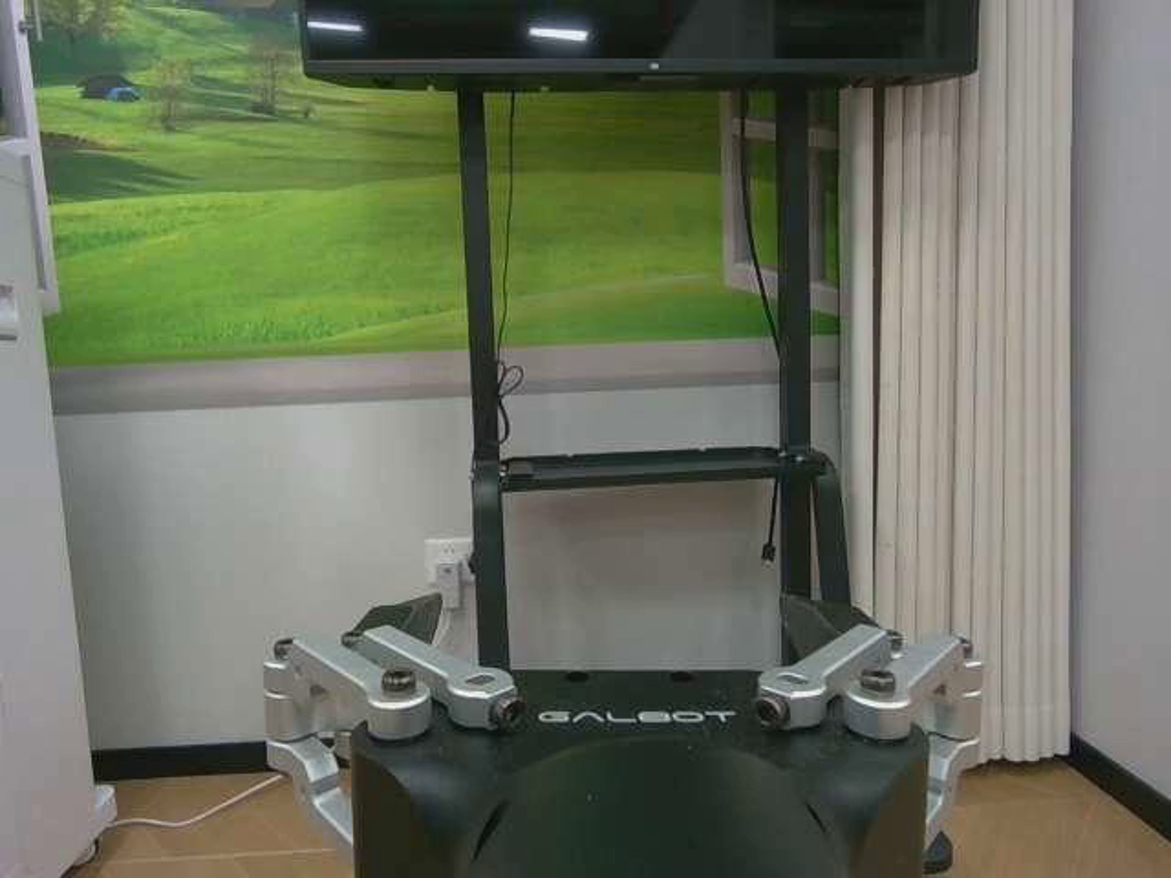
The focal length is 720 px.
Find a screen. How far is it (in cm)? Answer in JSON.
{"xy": [641, 37], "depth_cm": 101.2}
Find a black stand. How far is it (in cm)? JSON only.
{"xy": [485, 366], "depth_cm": 115.5}
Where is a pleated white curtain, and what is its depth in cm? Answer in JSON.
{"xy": [952, 366], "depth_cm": 119.1}
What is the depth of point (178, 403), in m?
1.272
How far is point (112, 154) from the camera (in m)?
1.219
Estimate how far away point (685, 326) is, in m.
1.301
